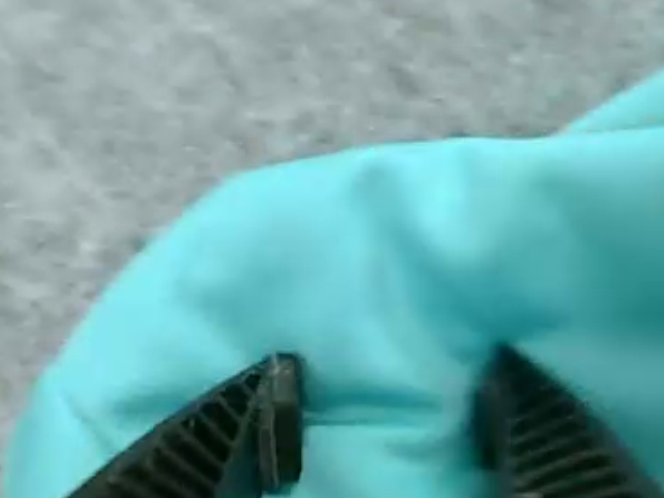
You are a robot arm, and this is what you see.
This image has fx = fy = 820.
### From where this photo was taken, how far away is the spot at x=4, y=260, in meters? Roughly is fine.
0.12 m

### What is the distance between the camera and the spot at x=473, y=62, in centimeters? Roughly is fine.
11 cm

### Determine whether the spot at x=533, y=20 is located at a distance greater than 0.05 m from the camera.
yes

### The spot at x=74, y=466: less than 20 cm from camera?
yes

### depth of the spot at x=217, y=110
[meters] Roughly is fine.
0.11 m

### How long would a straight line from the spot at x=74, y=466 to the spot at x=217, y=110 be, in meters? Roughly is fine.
0.05 m

